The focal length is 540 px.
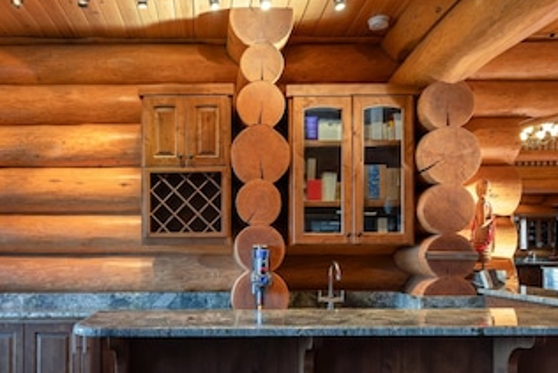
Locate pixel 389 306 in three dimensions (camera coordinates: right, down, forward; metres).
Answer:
(0.87, 0.99, 4.42)

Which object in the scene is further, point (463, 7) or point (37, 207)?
point (37, 207)

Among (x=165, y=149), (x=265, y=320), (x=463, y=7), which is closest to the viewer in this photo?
(x=265, y=320)

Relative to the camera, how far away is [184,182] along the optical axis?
404cm

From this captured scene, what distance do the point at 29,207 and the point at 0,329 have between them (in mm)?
1049

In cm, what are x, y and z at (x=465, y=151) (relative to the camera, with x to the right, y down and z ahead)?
(129, -23, 408)

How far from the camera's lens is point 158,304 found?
4.22 m

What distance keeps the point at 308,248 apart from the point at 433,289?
3.15 feet

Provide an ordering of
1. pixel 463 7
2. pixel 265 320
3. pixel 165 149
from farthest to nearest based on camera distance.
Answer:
1. pixel 165 149
2. pixel 463 7
3. pixel 265 320

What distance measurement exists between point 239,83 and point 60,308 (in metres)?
2.26

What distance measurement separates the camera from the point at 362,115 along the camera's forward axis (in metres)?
4.20

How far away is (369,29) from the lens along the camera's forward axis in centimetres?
443

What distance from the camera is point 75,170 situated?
4345mm

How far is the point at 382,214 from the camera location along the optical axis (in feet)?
13.8

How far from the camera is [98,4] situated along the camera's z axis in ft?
12.7

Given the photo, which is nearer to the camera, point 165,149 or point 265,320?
point 265,320

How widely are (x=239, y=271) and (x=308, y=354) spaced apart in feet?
7.18

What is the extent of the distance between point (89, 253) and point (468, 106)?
124 inches

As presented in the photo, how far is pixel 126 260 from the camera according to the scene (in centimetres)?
431

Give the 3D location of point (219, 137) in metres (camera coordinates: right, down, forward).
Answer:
(-0.46, -0.36, 4.05)

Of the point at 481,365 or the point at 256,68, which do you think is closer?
the point at 481,365

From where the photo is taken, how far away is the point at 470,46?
136 inches

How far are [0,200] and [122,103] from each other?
130 centimetres
